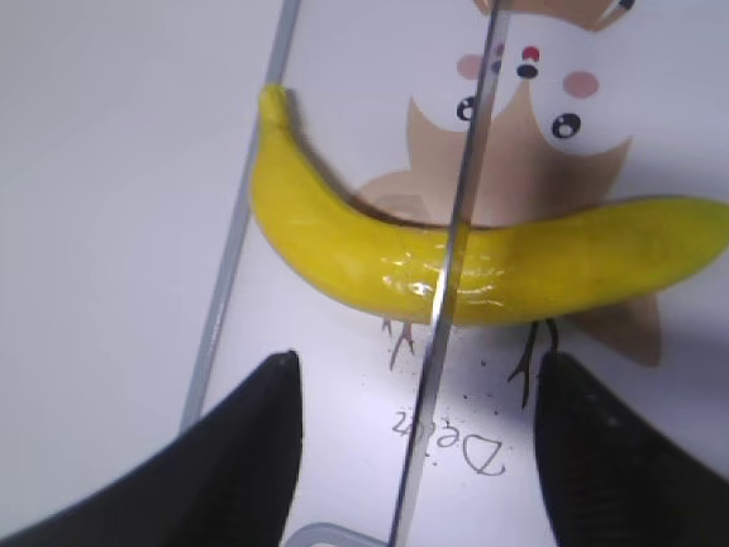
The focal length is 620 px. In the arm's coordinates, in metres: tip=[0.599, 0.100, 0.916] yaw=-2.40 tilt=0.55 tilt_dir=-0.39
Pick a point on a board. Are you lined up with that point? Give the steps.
Board: at (711, 101)
Going straight down, the gripper lands at: (494, 363)
Error right in the picture ≈ 0.085 m
Error up in the picture ≈ 0.103 m
Picture right, in the arm's axes = (cos(yaw), sin(yaw)) = (cos(-2.40), sin(-2.40)) = (-0.737, -0.675)
Picture up, in the arm's axes = (-sin(yaw), cos(yaw)) = (0.675, -0.737)
Move = error right * picture right + error up * picture up = 0.085 * (-0.737, -0.675) + 0.103 * (0.675, -0.737) = (0.007, -0.133) m
Target = tip + move = (0.599, 0.100) + (0.007, -0.133) = (0.606, -0.033) m
Distance to move = sqrt(0.007^2 + (-0.133)^2) = 0.133 m
Lined up (within 0.02 m)? 0.133 >= 0.02, so no
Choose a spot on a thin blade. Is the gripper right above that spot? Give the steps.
Thin blade: at (476, 127)
Going straight down, the gripper lands at: (494, 363)
Error right in the picture ≈ -0.007 m
Error up in the picture ≈ 0.099 m
Picture right, in the arm's axes = (cos(yaw), sin(yaw)) = (cos(-2.40), sin(-2.40)) = (-0.737, -0.675)
Picture up, in the arm's axes = (-sin(yaw), cos(yaw)) = (0.675, -0.737)
Move = error right * picture right + error up * picture up = -0.007 * (-0.737, -0.675) + 0.099 * (0.675, -0.737) = (0.072, -0.068) m
Target = tip + move = (0.599, 0.100) + (0.072, -0.068) = (0.671, 0.032) m
Distance to move = sqrt(0.072^2 + (-0.068)^2) = 0.099 m
Lined up (within 0.02 m)? 0.099 >= 0.02, so no
